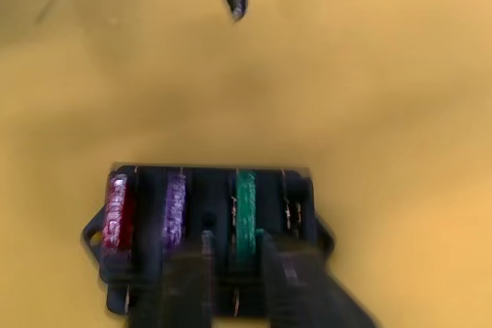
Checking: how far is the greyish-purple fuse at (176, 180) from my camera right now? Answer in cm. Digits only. 11.5
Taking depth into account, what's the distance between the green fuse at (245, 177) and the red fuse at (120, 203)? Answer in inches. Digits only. 1.5
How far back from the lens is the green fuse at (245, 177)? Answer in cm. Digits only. 11.4
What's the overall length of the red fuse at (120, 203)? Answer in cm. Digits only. 2.3
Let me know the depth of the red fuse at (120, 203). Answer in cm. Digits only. 11.1
